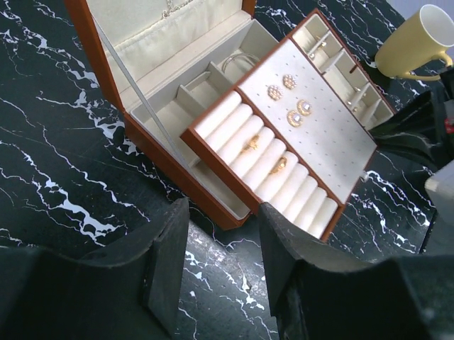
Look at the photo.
How far are the fingers' ends from the box lid near column 144, row 30, in inches?
About 8.2 inches
Quick sanity check: is the marble closer than 12 inches to the end effector tips? (Y/N)
Y
